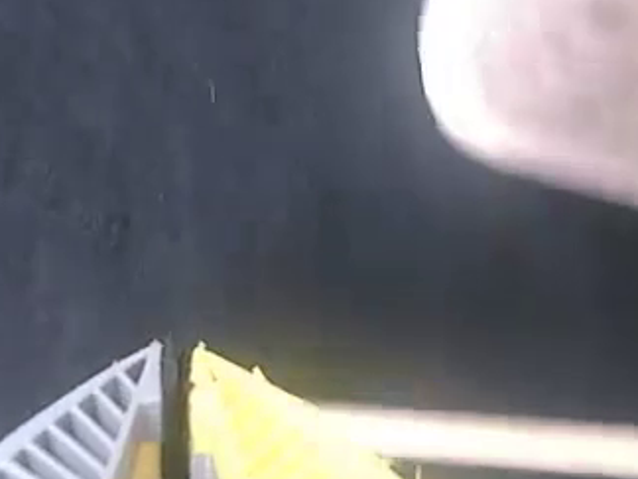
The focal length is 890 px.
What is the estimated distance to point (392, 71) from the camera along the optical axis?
0.174 m

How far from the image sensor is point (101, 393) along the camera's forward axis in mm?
114

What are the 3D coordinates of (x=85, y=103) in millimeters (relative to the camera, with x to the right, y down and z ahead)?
(-45, -26, 169)

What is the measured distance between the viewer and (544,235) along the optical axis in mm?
176

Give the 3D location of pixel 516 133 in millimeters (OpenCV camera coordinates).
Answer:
(37, -20, 173)

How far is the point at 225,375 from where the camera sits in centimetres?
12.3

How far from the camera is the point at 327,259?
17.1 cm

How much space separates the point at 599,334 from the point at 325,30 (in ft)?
0.257

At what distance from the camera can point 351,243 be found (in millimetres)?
172

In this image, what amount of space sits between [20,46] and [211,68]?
0.037 m

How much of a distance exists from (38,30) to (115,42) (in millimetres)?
15

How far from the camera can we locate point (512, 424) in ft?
0.564

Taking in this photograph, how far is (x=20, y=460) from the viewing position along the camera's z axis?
101mm

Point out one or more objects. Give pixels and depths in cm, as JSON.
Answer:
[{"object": "level chopstick", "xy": [603, 452], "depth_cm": 17.3}]

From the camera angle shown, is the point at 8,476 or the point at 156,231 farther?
the point at 156,231

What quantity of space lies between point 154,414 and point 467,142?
0.287 ft
